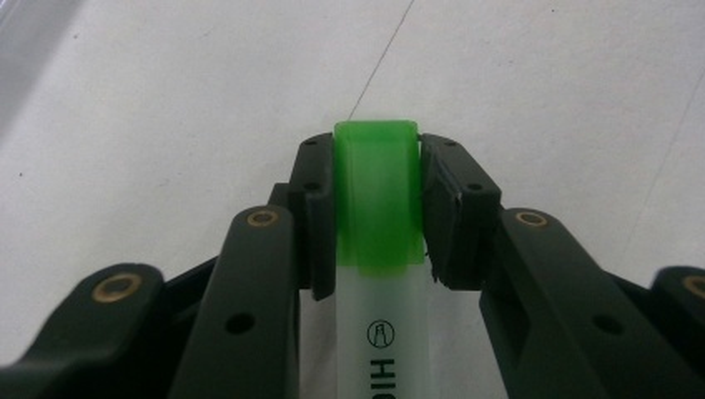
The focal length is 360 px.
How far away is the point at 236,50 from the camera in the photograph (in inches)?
4.48

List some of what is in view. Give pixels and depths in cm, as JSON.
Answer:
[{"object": "highlighter", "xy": [376, 200], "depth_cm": 9.0}]

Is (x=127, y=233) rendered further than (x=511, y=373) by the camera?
Yes

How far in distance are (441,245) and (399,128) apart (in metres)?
0.031

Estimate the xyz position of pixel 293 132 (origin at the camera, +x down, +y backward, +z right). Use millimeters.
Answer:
(-21, -111, -18)

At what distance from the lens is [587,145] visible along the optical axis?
0.111 m

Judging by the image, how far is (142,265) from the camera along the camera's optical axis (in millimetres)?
65

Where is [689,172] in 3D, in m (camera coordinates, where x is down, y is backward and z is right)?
(-0.009, -0.110, 0.104)

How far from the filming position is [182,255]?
10.7 cm

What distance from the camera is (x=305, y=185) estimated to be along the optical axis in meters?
0.080

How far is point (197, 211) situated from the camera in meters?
0.109

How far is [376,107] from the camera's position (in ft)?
0.367

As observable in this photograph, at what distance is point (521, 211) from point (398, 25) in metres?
0.072

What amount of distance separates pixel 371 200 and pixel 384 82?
4.4 centimetres

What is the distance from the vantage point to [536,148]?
111 mm

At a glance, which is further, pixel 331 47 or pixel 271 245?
pixel 331 47

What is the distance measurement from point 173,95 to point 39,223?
0.056 metres

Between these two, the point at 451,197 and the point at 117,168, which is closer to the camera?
the point at 451,197
